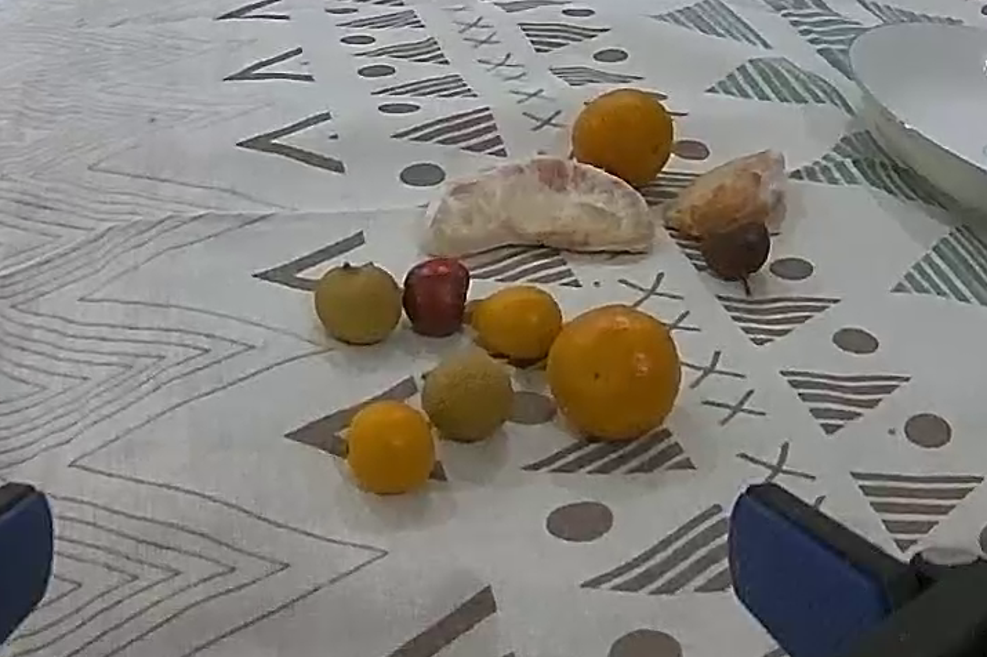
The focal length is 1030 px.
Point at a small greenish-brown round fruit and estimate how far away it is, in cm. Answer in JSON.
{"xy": [356, 302], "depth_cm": 33.1}
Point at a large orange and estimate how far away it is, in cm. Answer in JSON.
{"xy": [610, 365], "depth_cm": 29.3}
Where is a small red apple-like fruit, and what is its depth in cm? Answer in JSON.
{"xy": [434, 290], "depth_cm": 33.8}
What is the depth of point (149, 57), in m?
0.528
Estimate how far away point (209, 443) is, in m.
0.293
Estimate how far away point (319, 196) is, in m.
0.411
